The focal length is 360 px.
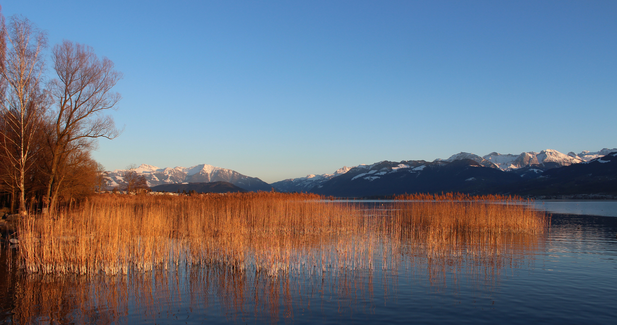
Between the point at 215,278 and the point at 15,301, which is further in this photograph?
the point at 215,278

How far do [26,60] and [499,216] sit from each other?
2616cm

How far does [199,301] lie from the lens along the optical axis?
25.2 feet

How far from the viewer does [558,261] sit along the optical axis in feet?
41.3

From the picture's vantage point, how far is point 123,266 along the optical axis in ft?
32.9

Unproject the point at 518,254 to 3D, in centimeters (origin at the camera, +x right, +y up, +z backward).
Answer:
(804, -351, -1373)

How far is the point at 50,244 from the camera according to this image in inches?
433

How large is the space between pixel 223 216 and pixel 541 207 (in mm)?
50656

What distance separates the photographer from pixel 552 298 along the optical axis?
816 cm

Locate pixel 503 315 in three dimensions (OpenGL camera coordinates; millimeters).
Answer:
(3774, -2972, -6938)

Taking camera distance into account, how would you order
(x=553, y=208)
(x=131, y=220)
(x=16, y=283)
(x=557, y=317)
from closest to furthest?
(x=557, y=317) < (x=16, y=283) < (x=131, y=220) < (x=553, y=208)

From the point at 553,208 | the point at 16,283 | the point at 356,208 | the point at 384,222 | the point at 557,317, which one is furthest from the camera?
the point at 553,208

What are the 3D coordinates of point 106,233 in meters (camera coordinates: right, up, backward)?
(-6.57, -2.30, -11.61)

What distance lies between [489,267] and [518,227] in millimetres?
11702

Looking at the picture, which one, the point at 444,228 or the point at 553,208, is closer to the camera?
the point at 444,228

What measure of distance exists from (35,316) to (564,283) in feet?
40.1

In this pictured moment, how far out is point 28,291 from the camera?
829 centimetres

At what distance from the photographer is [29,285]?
8.79 m

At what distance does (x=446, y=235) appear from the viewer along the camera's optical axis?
60.8 feet

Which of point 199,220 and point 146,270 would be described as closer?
point 146,270

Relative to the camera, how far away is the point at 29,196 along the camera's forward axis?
1013 inches

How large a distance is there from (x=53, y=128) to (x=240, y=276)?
22437 millimetres

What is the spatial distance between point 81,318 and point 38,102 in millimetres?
20575
